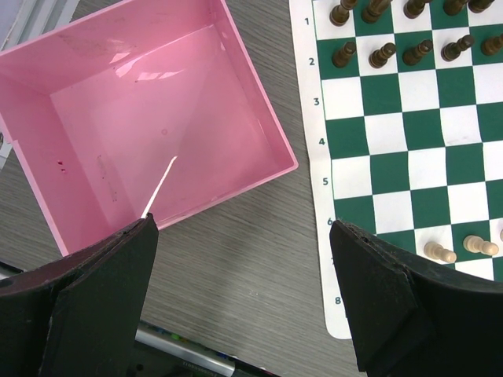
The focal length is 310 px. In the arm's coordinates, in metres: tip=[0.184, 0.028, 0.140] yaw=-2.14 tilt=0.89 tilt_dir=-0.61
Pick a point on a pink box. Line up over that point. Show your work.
Pink box: pixel (145, 86)
Where the gripper would land: (239, 212)
Error right in the picture ≈ -0.083 m
Error up in the picture ≈ 0.112 m
Picture right, in the arm's axes = (cos(yaw), sin(yaw)) = (cos(-2.14), sin(-2.14)) = (-0.539, -0.842)
Picture up, in the arm's axes = (-sin(yaw), cos(yaw)) = (0.842, -0.539)
Move = error right × picture right + error up × picture up = -0.083 × (-0.539, -0.842) + 0.112 × (0.842, -0.539) = (0.139, 0.010) m
Goal = tip + move = (0.184, 0.028) + (0.139, 0.010) = (0.323, 0.038) m
Distance to move = √(0.139² + 0.010²) = 0.139 m
Lined up to begin with (within 0.02 m)? 0.139 ≥ 0.02, so no
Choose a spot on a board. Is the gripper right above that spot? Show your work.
Board: pixel (404, 139)
Where the gripper would land: (239, 212)
Error right in the picture ≈ 0.152 m
Error up in the picture ≈ 0.068 m
Picture right, in the arm's axes = (cos(yaw), sin(yaw)) = (cos(-2.14), sin(-2.14)) = (-0.539, -0.842)
Picture up, in the arm's axes = (-sin(yaw), cos(yaw)) = (0.842, -0.539)
Move = error right × picture right + error up × picture up = 0.152 × (-0.539, -0.842) + 0.068 × (0.842, -0.539) = (-0.025, -0.165) m
Goal = tip + move = (0.184, 0.028) + (-0.025, -0.165) = (0.159, -0.137) m
Distance to move = √((-0.025)² + (-0.165)²) = 0.167 m
Lined up (within 0.02 m)? 0.167 ≥ 0.02, so no
